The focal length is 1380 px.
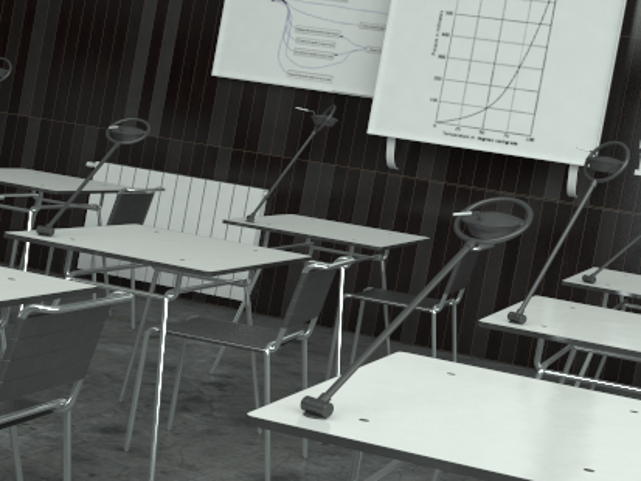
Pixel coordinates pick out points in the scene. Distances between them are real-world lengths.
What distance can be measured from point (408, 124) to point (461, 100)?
0.30 meters

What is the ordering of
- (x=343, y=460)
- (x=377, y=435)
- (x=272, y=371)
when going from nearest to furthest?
(x=377, y=435)
(x=343, y=460)
(x=272, y=371)

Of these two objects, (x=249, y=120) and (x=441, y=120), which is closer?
(x=441, y=120)

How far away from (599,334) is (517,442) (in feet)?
5.26

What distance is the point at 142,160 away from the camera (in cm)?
783

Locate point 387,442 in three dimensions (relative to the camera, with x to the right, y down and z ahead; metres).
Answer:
(0.11, 0.32, 2.20)

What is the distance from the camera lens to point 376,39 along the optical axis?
7.32 m

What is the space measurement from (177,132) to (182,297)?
928 mm

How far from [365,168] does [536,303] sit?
3.09m

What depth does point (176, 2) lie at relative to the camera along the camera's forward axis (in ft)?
25.4

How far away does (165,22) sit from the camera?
777 centimetres

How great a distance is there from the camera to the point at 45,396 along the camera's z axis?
501 cm

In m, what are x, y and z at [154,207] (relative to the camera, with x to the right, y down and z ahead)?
(-0.93, -0.19, 7.73)

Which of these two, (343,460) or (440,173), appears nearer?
(343,460)

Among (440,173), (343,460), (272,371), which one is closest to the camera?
(343,460)

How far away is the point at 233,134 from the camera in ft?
25.1

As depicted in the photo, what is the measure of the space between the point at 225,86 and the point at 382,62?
1.01 meters

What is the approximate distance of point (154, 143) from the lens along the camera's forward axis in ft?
25.6

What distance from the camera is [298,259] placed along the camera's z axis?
4690mm

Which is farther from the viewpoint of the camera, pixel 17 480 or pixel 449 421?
pixel 17 480

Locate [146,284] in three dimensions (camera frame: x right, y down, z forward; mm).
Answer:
(-989, 249, 7860)

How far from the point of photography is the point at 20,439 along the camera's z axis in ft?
14.4

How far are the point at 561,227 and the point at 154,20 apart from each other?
2.58 metres
